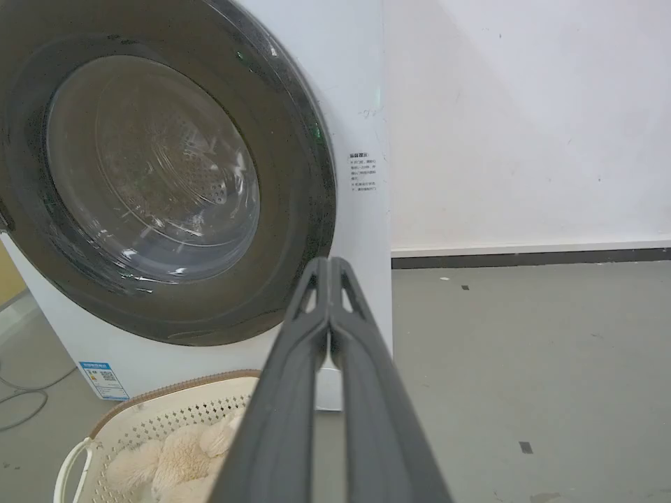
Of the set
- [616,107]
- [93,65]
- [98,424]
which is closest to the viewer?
[93,65]

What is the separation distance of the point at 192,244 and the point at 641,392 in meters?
0.842

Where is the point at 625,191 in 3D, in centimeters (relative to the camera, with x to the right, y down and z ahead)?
(74.8, -15.7, 89.3)

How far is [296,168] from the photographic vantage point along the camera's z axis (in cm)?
37.3

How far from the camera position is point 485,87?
809 millimetres

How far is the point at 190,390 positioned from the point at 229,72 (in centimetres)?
48.7

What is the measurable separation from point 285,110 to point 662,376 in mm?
840

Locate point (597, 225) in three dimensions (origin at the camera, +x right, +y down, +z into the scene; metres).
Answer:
(0.709, -0.071, 0.943)

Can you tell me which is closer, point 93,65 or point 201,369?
point 93,65

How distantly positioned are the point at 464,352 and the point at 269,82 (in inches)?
26.79

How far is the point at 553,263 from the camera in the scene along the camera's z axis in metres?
1.008

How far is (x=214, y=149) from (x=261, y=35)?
0.179 meters

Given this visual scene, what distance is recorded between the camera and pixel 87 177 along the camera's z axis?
1.561ft

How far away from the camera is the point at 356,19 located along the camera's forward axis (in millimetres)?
329

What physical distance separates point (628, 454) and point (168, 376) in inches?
31.09

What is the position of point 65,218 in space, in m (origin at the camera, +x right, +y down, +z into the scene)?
(-0.392, -0.048, 0.474)

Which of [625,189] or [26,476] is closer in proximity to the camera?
[26,476]

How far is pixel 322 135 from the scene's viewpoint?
34.5 cm

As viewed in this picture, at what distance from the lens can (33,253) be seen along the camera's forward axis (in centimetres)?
47.5

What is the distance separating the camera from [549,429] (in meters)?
0.596

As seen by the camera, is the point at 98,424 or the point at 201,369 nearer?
the point at 98,424

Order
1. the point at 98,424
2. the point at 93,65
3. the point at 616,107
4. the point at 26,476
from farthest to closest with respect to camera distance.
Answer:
the point at 616,107, the point at 26,476, the point at 98,424, the point at 93,65

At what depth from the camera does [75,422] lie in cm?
68.9
